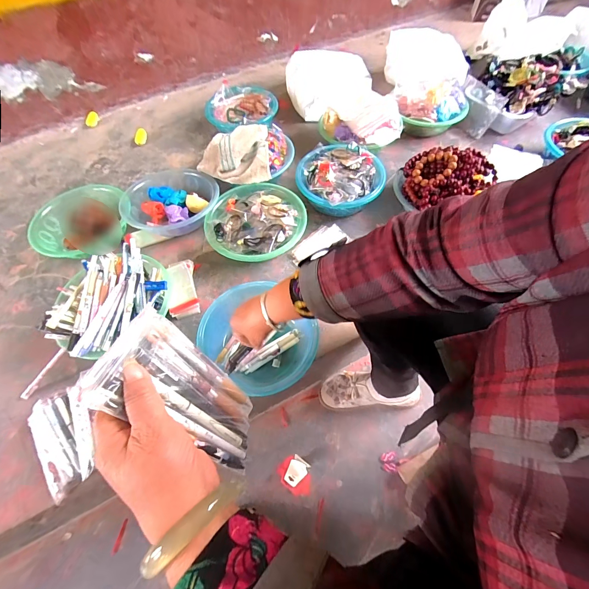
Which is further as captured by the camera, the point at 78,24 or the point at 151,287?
the point at 78,24

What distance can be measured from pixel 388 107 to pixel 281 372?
0.770m

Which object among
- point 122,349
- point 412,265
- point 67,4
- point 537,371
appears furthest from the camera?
point 67,4

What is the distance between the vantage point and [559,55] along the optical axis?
103.5cm

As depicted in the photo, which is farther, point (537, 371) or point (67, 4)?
point (67, 4)

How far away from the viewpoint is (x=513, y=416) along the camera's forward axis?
0.207 metres

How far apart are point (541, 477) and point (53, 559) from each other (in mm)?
870

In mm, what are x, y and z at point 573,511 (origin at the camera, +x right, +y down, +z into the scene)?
(150, 117, 164)

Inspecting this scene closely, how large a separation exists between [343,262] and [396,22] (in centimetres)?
168.3

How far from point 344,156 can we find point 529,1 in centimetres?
146.2

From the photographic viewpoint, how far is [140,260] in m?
0.603

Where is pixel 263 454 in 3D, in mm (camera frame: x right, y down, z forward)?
(-71, 368, 704)

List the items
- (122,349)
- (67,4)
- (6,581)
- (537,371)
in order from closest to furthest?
(537,371), (122,349), (6,581), (67,4)

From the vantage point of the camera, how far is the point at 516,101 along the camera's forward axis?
0.890 metres

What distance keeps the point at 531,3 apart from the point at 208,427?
2.160m

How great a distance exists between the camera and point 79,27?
0.957 metres

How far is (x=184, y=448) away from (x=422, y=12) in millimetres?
2092

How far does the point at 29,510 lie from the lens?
512 millimetres

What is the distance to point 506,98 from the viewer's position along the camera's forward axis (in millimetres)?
895

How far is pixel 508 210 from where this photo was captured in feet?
0.747

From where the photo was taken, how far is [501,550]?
19.0 cm

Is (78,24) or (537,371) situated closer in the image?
(537,371)

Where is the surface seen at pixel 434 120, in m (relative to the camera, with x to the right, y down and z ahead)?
(0.414, -0.516, 0.904)
